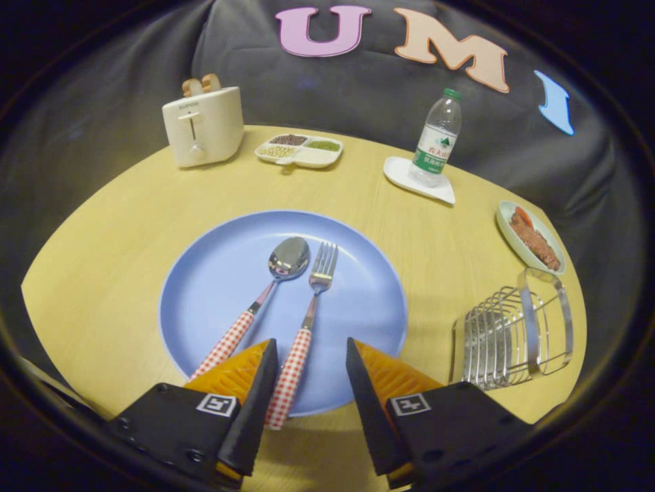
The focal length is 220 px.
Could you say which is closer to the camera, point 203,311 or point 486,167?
point 203,311

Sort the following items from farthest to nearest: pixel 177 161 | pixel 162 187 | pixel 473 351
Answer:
pixel 177 161 → pixel 162 187 → pixel 473 351

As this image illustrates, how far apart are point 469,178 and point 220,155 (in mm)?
575

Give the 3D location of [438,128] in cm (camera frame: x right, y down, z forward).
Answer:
(18.6, -22.7, 28.9)

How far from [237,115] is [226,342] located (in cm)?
49.0

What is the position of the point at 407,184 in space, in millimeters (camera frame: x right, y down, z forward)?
(143, -127, 367)

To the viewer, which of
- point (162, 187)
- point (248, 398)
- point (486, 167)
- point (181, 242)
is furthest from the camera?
point (486, 167)

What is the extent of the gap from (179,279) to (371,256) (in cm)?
18.4

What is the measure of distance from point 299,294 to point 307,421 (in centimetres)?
13.0

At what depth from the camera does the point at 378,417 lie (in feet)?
0.197

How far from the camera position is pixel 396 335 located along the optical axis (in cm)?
15.6

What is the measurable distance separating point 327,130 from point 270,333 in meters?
0.670

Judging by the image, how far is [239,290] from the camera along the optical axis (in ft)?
0.618

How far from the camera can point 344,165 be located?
40.0 centimetres

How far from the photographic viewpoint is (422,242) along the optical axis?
0.273m

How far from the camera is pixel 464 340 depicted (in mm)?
166

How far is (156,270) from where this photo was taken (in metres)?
0.197

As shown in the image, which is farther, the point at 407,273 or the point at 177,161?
the point at 177,161

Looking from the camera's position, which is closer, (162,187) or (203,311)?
(203,311)

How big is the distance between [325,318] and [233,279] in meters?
0.094

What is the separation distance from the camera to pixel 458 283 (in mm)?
232

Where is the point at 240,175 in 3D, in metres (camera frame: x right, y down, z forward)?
(-0.146, -0.139, 0.342)

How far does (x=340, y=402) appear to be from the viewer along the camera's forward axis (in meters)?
0.113
